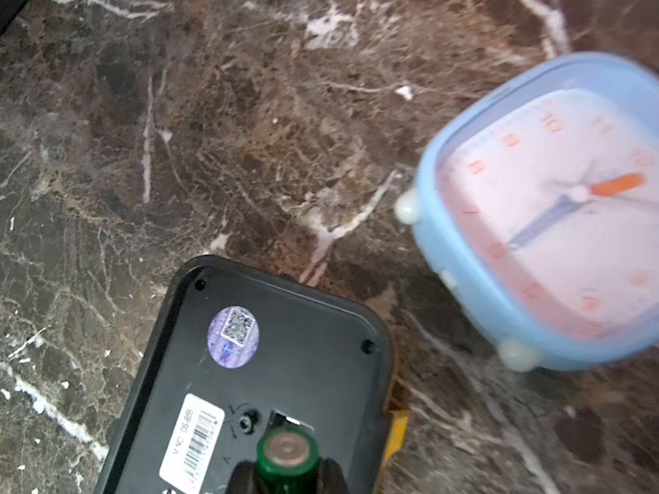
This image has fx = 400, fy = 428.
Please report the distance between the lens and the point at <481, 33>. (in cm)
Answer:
From the viewpoint of this photo, the point at <481, 33> is 21.4 cm away.
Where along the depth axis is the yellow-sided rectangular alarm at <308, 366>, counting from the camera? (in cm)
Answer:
Looking through the camera, the yellow-sided rectangular alarm at <308, 366> is about 15.4 cm away.
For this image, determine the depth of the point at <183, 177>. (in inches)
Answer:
Relative to the camera, the point at <183, 177> sits at a depth of 9.1 in.
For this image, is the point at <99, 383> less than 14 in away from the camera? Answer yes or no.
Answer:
Yes
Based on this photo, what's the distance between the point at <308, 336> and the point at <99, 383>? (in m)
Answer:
The distance of the point at <308, 336> from the point at <99, 383> is about 0.136 m.
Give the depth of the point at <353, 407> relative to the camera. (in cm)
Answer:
From where the picture was taken, the point at <353, 407> is about 14.7 cm away.
